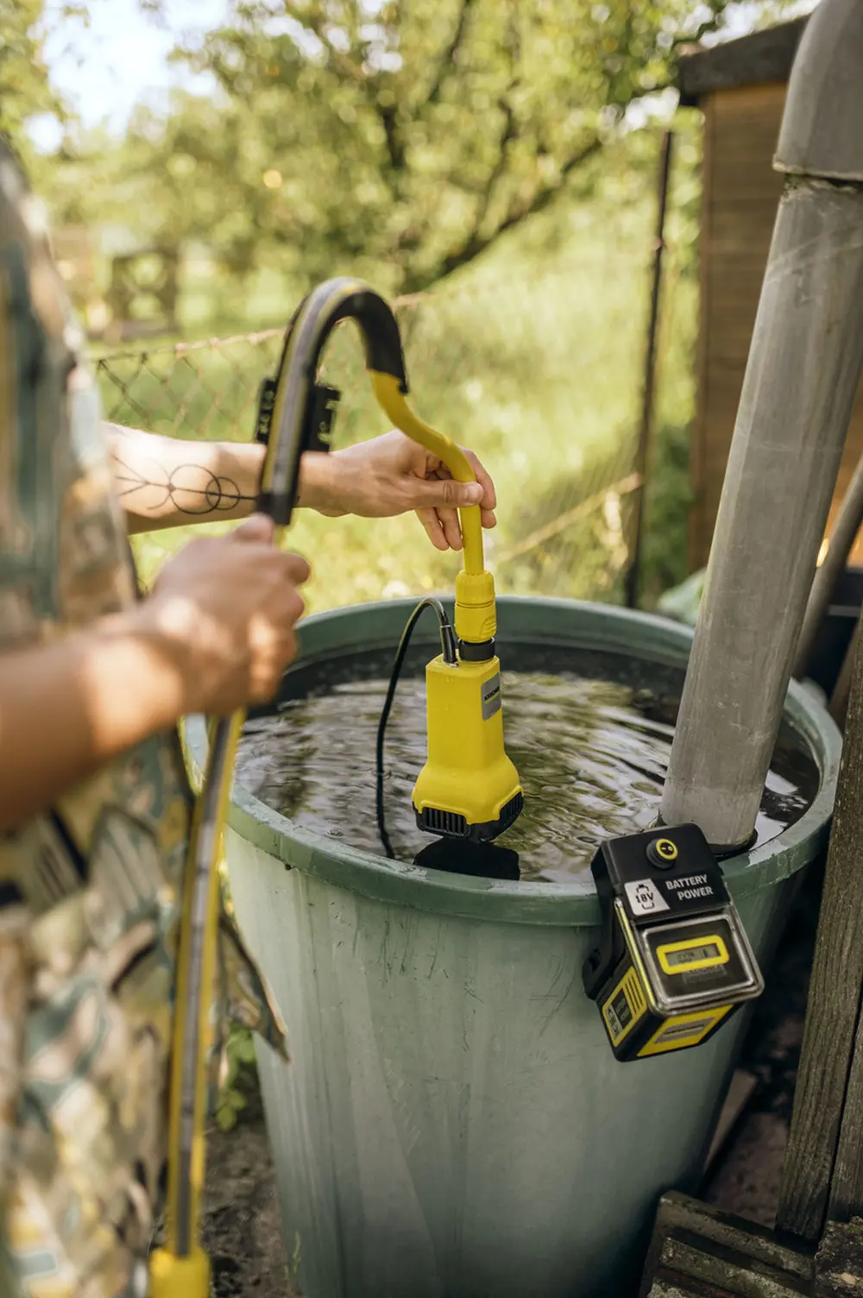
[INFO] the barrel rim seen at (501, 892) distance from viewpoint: 1.40 m
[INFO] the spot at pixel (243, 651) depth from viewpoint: 1.10 m
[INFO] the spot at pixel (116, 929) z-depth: 1.14 m
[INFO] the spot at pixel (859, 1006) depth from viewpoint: 1.59 m
